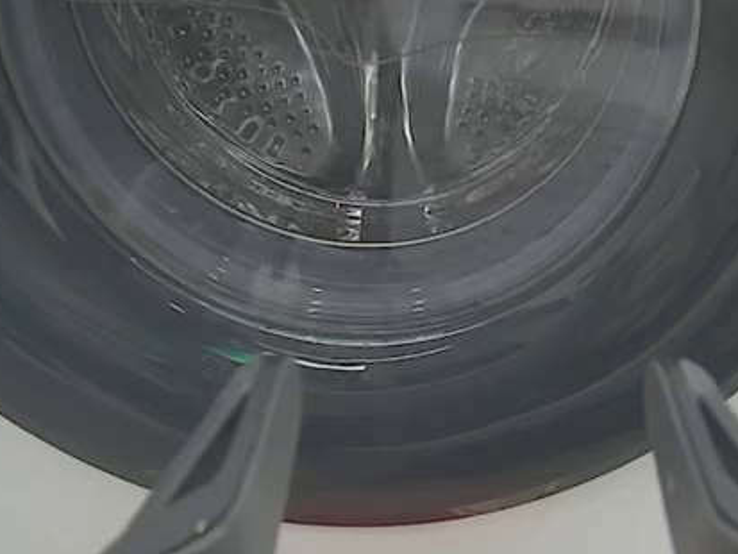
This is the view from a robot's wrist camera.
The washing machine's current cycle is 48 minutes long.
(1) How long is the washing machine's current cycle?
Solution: 48 minutes
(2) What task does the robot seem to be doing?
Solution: Working at a washing machine
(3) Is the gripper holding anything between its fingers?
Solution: No, nothing is held between them
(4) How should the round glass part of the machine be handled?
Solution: Approach it slowly and avoid knocking or scratching it with the gripper tips.
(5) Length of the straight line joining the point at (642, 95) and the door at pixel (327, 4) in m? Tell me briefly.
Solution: approx 0.145 meters
